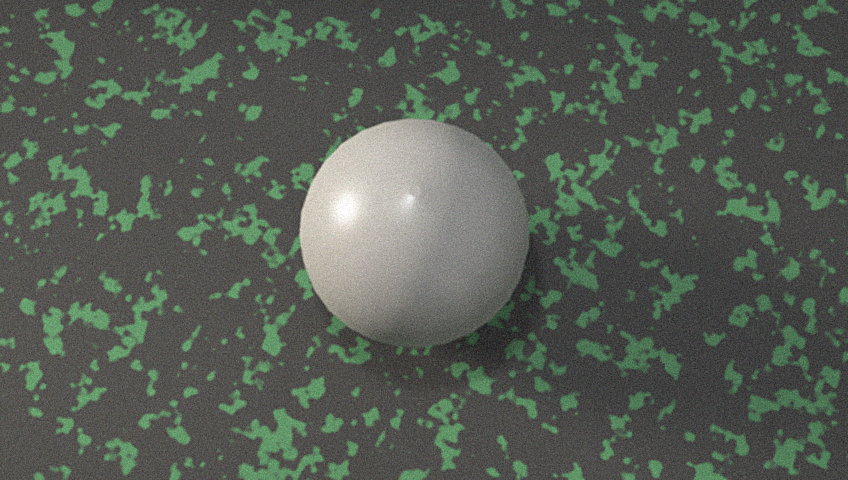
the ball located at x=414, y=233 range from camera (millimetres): 325
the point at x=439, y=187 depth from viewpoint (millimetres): 328
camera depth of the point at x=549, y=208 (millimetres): 403
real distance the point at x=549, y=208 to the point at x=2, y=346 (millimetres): 193
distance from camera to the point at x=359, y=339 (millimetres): 386
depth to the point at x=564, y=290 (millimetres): 393
